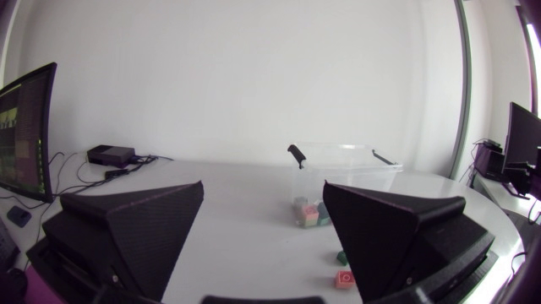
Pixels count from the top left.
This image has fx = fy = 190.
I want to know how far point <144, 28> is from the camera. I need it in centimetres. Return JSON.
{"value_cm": 64}

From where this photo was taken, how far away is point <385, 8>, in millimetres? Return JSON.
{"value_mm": 659}

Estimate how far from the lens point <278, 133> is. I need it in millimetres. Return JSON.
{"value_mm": 796}

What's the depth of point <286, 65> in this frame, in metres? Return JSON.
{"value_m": 0.73}

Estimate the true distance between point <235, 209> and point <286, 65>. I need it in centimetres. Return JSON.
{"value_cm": 56}

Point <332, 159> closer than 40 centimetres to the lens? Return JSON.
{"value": false}

